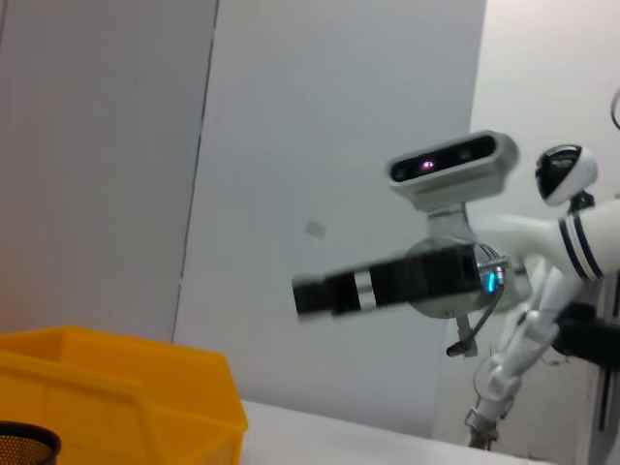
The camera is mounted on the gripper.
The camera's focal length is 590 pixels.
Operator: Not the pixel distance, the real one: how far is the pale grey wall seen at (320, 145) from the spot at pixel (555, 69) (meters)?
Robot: 1.661 m
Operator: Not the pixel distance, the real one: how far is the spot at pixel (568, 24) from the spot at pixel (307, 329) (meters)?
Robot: 1.873 m
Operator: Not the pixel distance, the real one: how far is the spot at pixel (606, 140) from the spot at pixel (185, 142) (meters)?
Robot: 1.829 m
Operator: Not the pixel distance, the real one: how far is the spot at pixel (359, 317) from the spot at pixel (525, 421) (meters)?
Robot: 1.606 m
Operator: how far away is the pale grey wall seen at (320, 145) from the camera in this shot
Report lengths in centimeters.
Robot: 86.7 cm
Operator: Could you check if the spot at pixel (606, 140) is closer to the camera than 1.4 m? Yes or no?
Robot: No
